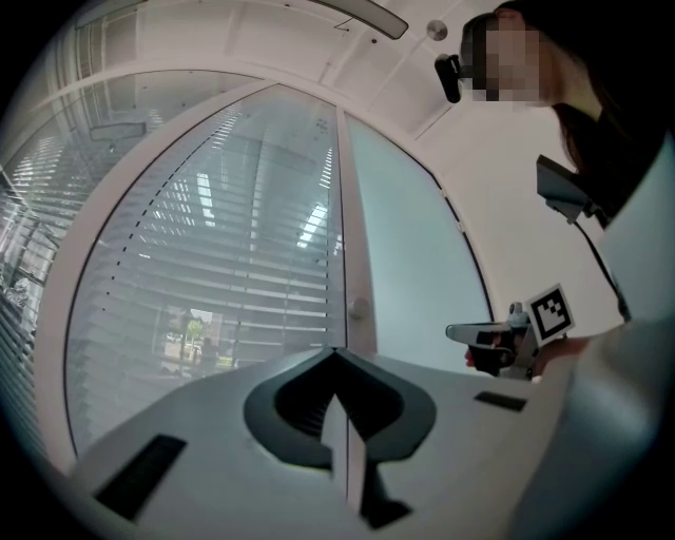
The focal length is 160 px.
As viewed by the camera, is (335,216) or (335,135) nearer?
(335,216)

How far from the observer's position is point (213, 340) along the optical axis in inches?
6.04

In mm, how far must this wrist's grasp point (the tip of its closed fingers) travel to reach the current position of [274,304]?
132

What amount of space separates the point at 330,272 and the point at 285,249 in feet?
0.266

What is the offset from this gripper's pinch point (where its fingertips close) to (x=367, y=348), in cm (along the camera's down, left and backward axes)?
(6.3, -3.5, -10.9)

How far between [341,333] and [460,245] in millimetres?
912

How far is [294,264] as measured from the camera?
0.779 ft

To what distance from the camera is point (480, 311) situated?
1.997 feet

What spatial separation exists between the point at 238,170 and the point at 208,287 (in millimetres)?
234

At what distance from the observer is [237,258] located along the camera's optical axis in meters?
0.200

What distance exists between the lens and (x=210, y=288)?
0.559ft

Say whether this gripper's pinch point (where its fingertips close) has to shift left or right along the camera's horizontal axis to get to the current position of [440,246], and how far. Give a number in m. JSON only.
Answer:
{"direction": "right", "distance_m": 0.436}

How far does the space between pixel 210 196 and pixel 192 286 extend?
15.2 cm

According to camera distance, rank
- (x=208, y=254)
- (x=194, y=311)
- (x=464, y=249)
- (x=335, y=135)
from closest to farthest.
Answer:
1. (x=194, y=311)
2. (x=208, y=254)
3. (x=335, y=135)
4. (x=464, y=249)

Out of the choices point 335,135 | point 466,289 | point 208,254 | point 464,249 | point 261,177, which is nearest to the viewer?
point 208,254

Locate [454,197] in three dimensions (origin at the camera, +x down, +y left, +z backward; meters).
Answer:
(-0.608, -0.974, -1.102)

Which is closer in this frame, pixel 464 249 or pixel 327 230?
pixel 327 230

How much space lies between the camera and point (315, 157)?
368 millimetres

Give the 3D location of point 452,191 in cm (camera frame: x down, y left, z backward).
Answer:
(-75.1, -109.7, -124.1)

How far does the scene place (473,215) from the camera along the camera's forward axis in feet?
3.460

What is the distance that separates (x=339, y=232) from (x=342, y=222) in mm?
27

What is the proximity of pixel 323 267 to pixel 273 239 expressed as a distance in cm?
9.0

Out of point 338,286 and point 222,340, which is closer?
point 222,340

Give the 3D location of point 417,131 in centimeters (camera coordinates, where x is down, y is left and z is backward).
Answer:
(-206.7, -117.2, -178.0)

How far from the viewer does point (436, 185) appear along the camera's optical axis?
107.5cm

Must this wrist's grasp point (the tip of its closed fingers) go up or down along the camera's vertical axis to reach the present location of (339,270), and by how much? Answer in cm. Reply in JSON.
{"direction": "up", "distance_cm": 5.2}

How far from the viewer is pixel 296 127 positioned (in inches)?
15.75
